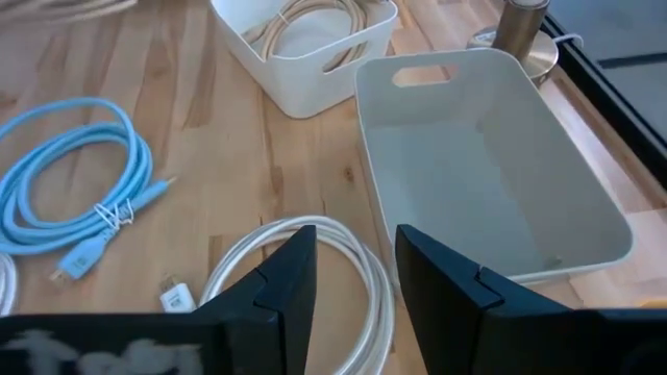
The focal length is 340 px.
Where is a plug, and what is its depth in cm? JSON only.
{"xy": [81, 258], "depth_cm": 26.0}
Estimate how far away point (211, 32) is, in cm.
44.6
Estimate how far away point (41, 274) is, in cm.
26.6
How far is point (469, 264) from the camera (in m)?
0.08
